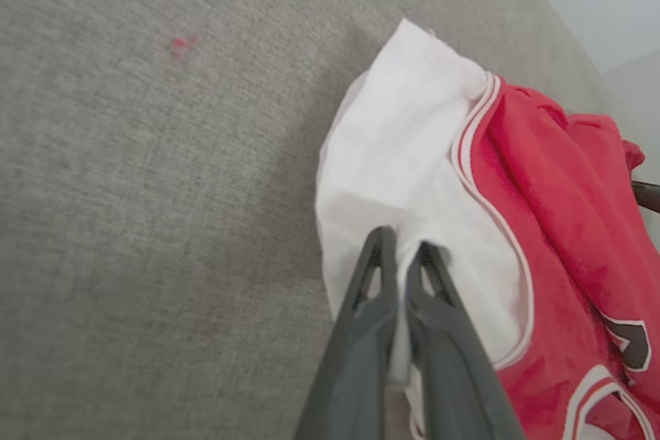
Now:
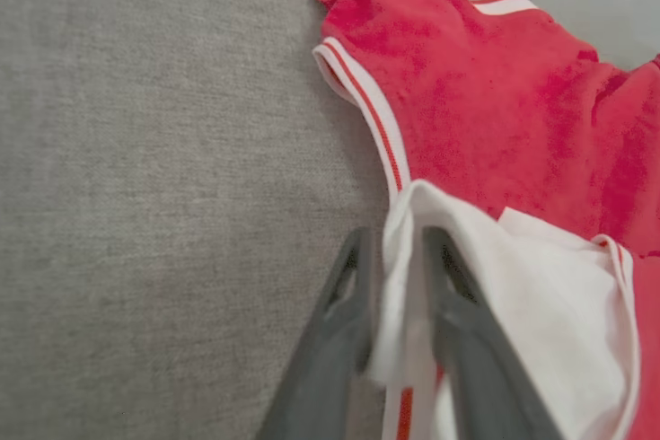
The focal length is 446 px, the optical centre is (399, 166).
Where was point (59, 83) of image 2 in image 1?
out of view
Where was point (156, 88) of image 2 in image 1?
out of view
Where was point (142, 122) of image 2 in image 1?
out of view
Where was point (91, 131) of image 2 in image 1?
out of view
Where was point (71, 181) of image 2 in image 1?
out of view
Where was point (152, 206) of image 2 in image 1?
out of view
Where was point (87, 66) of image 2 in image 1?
out of view
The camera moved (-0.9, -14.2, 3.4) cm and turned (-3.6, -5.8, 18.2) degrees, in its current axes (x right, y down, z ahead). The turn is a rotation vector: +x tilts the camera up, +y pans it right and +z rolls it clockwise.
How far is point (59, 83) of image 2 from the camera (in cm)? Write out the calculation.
In image 1: out of view, so can't triangulate
Depth: about 13.7 cm
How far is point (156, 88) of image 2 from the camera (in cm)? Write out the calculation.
In image 1: out of view, so can't triangulate
Depth: about 15.3 cm
